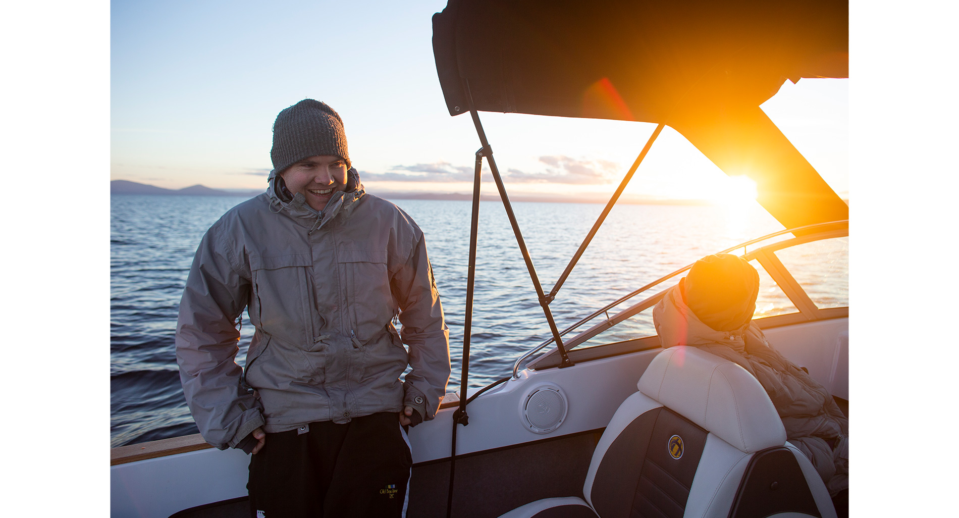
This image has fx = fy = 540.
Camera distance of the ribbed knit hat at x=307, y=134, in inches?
The depth is 49.0 inches.

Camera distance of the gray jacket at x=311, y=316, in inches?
The depth is 49.2 inches.

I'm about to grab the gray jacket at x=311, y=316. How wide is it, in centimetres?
I'd put it at 62.8 centimetres.

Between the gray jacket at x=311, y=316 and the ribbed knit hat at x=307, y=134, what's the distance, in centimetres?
I get 41.8 centimetres.

